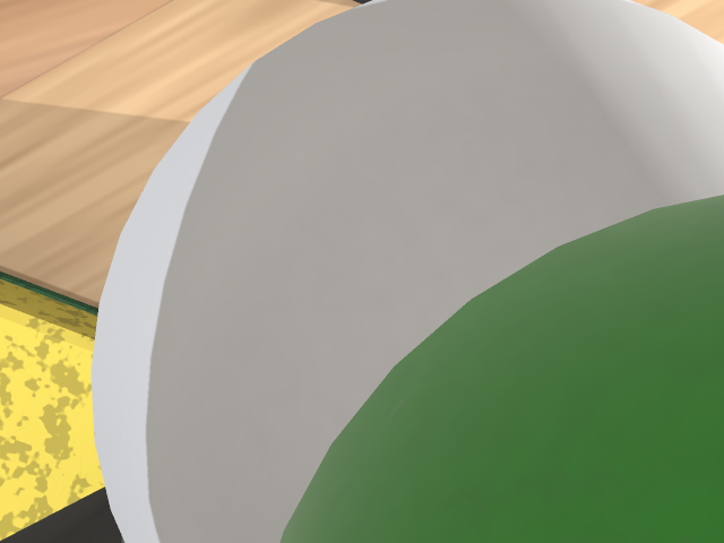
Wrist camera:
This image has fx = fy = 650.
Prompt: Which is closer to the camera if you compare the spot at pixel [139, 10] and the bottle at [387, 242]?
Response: The bottle at [387, 242].

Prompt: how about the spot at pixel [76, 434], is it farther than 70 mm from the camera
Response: Yes.

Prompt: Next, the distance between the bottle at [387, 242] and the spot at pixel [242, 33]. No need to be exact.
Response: Roughly 151 mm.

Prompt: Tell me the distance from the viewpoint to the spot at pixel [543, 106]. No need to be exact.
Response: Roughly 31 mm.

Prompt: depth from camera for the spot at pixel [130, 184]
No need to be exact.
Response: Roughly 165 mm.

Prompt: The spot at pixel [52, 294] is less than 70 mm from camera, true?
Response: No.

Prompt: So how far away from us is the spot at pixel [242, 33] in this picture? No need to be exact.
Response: Roughly 163 mm.

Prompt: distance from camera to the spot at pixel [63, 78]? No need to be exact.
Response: Roughly 163 mm.

